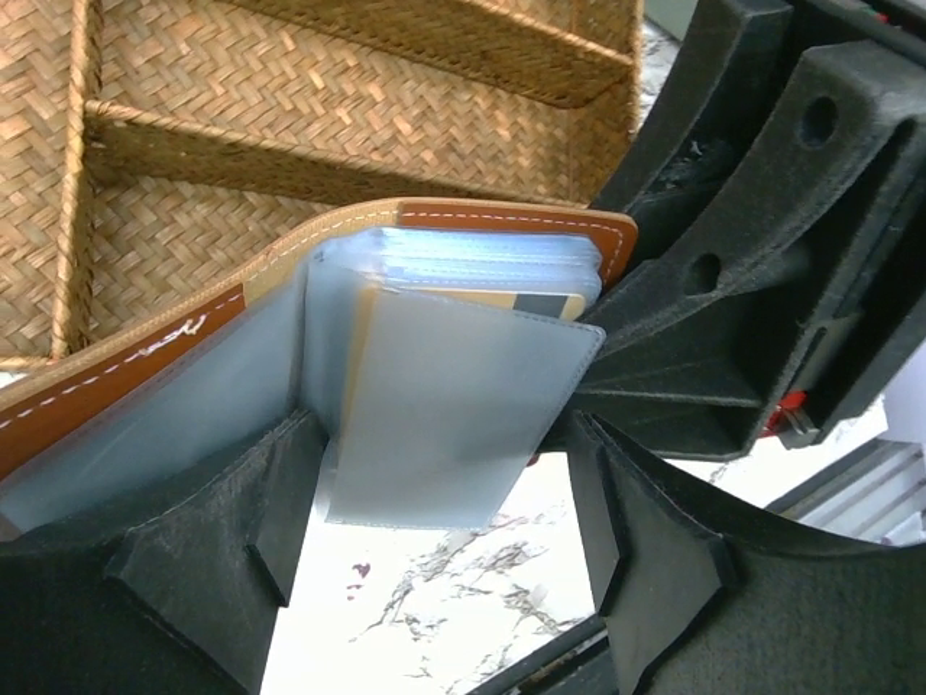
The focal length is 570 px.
Operator: If I wanted my jaws lined up with the reddish-brown card holder seen at (492, 216), how far would I slide sideways? [mm] A rough figure will do.
Robot: 12 millimetres right.
Operator: How far forward, along the gripper's axis, is the reddish-brown card holder seen at (492, 216) from the tips of the jaws?
1) 13 millimetres
2) 25 millimetres
Robot: 2
